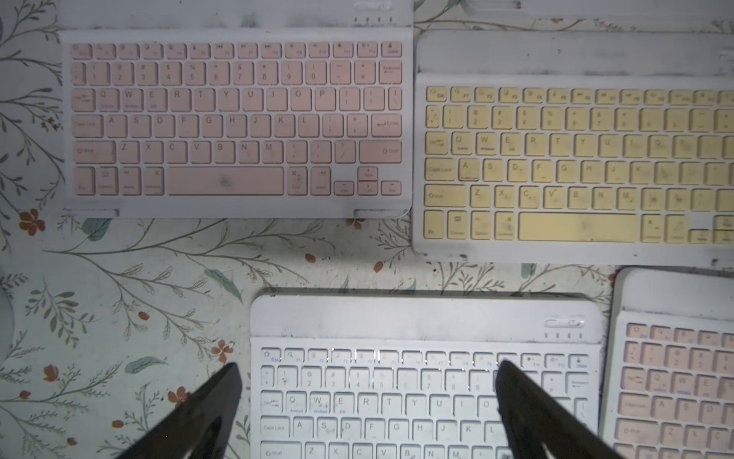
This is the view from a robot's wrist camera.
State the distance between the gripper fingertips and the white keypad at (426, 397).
~5 inches

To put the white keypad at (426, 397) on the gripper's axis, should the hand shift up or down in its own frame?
down

